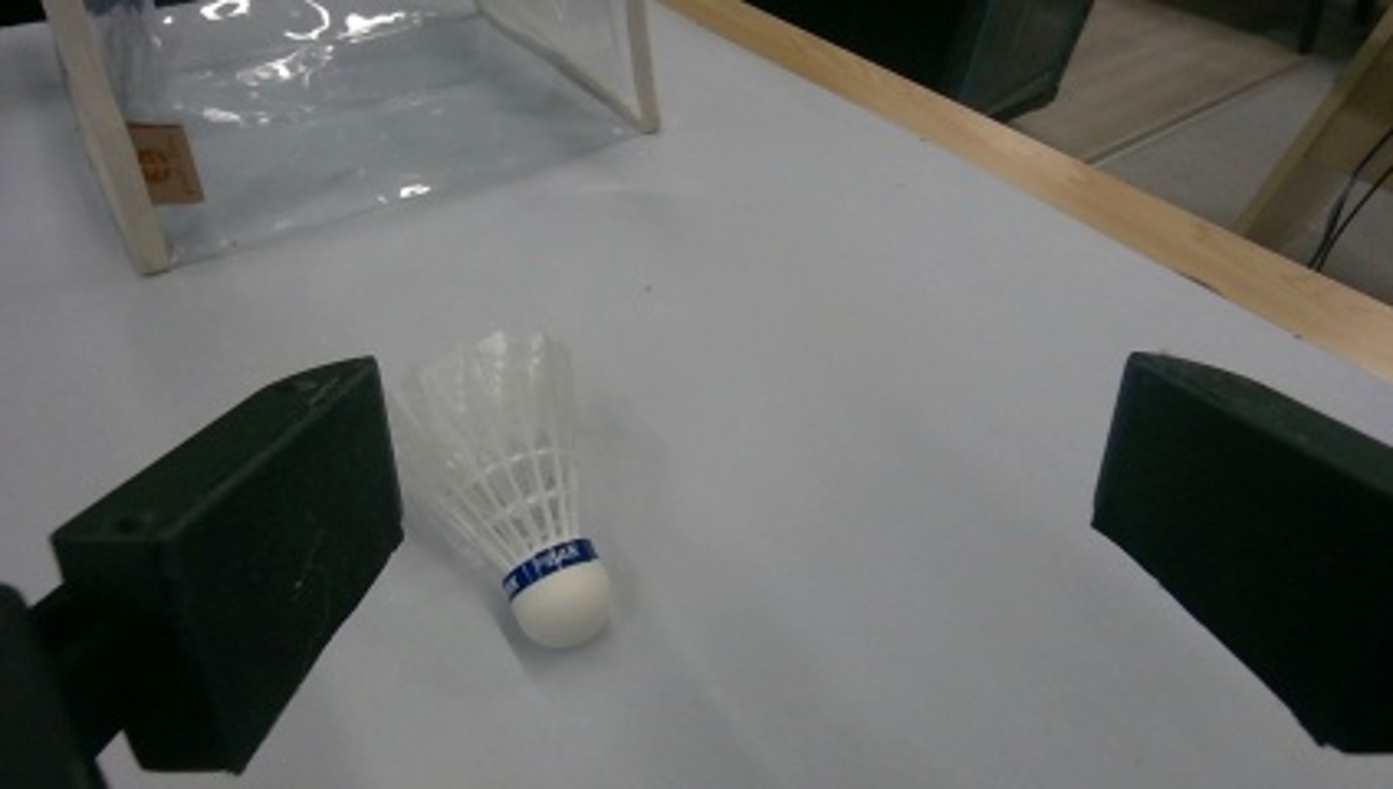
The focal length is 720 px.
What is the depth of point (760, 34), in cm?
54.6
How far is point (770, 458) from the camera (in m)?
0.241
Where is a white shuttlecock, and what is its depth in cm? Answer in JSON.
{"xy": [484, 406], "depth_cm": 18.9}
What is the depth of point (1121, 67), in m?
2.197
